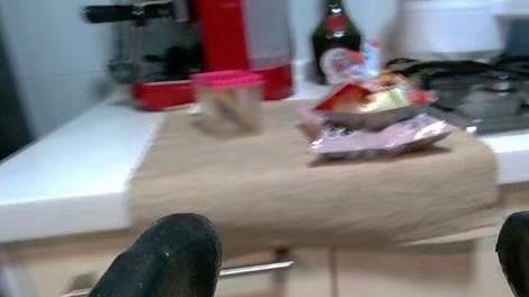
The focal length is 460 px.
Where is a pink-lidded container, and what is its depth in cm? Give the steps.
Pixel: (229, 96)
Endpoints: (198, 101), (261, 101)
Span in the image = 261 - 198 = 63 px
Real span: about 7.7 cm
Distance from the camera = focal length * real span / span in the image = 460 * 7.7 / 63 = 56.2 cm
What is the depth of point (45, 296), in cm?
42.6
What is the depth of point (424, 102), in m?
0.445
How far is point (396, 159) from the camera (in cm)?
44.1
